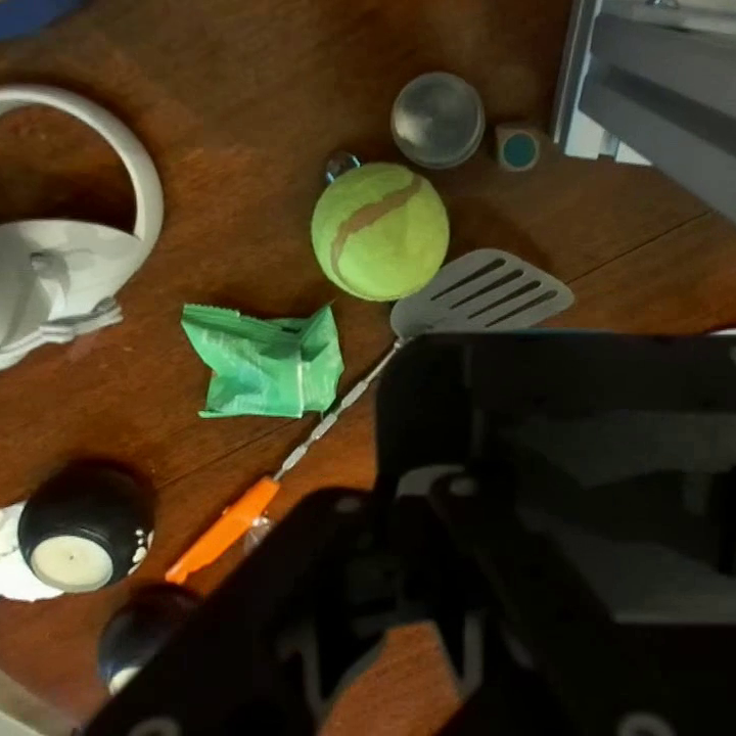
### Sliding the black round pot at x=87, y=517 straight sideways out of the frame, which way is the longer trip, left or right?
right

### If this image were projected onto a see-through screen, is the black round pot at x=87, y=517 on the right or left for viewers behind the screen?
right

